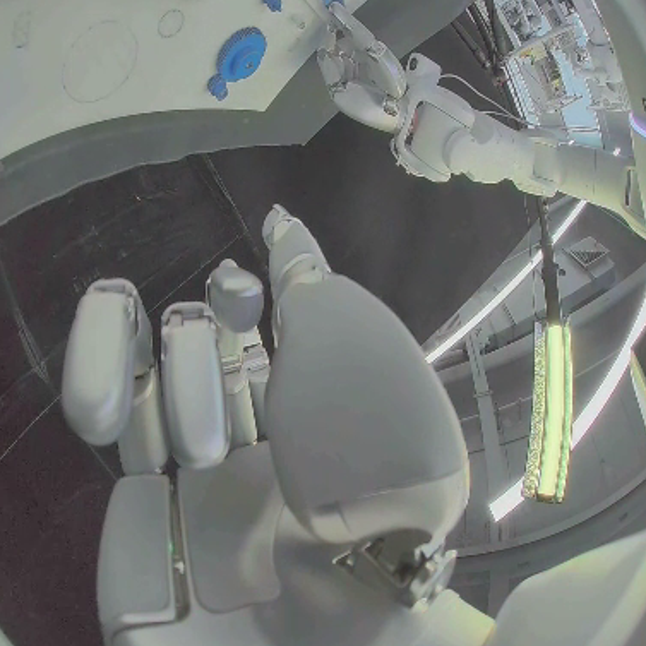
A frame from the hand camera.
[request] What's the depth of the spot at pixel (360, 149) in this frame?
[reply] ~901 millimetres
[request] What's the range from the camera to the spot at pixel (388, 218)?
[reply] ~1073 millimetres
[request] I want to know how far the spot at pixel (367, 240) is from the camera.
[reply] ~1121 millimetres
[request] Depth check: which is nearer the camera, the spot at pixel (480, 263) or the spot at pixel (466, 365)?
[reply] the spot at pixel (480, 263)
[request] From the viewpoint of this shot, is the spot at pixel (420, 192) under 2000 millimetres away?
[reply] yes
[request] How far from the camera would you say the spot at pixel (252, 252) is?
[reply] ~1098 millimetres
